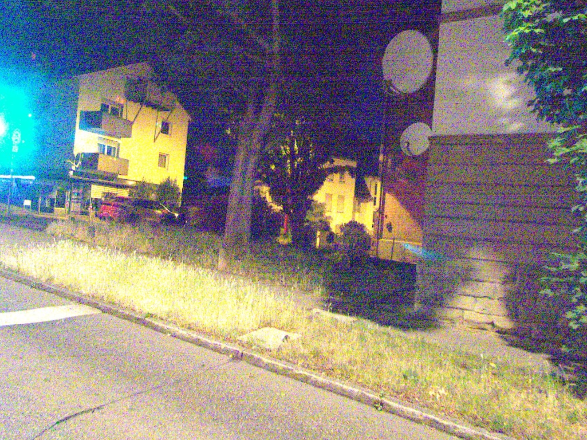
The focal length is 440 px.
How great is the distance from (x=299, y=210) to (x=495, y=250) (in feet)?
55.0

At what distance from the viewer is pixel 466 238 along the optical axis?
7.18 meters

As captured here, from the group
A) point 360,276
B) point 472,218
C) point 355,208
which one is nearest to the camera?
point 472,218

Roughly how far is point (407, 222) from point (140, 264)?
50.1 ft

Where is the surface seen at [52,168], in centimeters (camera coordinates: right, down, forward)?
(-1669, -345, 2934)

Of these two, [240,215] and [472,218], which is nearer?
[472,218]

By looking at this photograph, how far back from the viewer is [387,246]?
2216 centimetres

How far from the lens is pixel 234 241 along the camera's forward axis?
39.1 ft

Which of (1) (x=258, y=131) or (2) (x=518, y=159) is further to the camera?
(1) (x=258, y=131)

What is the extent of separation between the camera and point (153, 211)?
22.4 meters

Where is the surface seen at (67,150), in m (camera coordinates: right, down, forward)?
(-15.25, -4.52, 28.66)

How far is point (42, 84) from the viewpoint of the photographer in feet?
99.7

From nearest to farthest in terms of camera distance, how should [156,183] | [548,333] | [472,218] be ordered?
1. [548,333]
2. [472,218]
3. [156,183]

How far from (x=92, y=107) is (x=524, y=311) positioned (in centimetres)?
2979

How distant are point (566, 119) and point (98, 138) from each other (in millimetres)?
30741

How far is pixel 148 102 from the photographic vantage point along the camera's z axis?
104 feet

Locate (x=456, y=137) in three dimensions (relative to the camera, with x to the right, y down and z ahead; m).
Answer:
(2.63, -1.29, 7.26)

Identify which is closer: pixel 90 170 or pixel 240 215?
pixel 240 215

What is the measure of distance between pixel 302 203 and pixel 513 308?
56.1 ft

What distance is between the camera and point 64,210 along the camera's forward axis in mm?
29847

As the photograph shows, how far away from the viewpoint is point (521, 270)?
22.1 ft

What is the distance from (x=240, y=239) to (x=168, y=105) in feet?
79.6

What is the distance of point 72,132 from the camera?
28.5 metres
